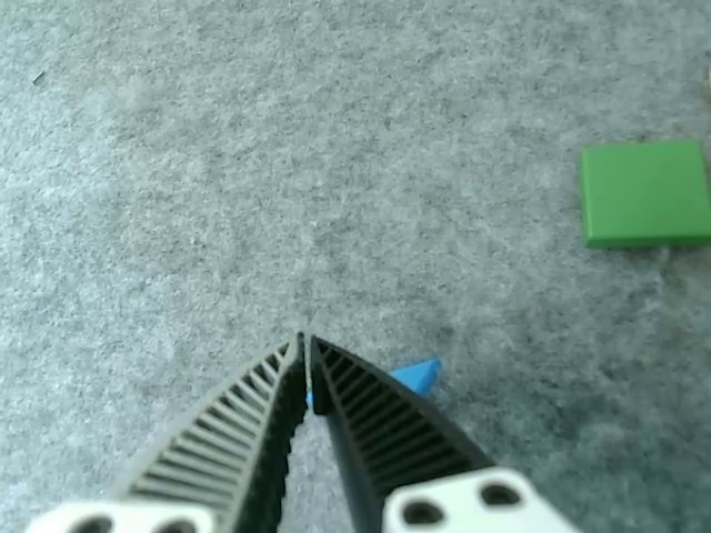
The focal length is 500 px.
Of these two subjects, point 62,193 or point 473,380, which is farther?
point 62,193

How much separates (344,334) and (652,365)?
9.9 centimetres

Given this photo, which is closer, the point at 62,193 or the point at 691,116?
the point at 691,116

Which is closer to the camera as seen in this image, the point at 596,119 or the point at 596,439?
the point at 596,439

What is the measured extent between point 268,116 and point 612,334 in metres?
0.166

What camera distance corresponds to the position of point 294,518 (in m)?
0.168

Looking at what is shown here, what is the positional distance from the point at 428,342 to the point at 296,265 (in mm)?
61

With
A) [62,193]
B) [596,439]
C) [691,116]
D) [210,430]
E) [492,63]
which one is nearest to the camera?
[210,430]

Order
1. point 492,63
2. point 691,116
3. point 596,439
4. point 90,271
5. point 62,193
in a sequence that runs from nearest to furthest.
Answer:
point 596,439, point 691,116, point 492,63, point 90,271, point 62,193

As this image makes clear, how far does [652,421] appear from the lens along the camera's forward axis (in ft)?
0.485

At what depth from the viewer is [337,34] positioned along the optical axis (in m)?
0.232

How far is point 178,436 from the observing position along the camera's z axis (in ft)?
0.302

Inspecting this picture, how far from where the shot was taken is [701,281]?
0.511 ft

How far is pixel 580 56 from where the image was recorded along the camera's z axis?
7.60 inches

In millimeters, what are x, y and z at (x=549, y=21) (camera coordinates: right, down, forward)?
(79, -99, 202)

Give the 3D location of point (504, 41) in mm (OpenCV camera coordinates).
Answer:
(62, -92, 205)

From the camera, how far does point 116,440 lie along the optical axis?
19.6cm

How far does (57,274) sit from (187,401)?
9.6 cm

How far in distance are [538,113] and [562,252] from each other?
0.185ft

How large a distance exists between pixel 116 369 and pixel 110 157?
10.7 centimetres

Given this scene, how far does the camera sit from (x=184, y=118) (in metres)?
0.243

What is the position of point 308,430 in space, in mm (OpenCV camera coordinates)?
(-16, 57, 175)

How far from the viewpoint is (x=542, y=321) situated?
0.165m
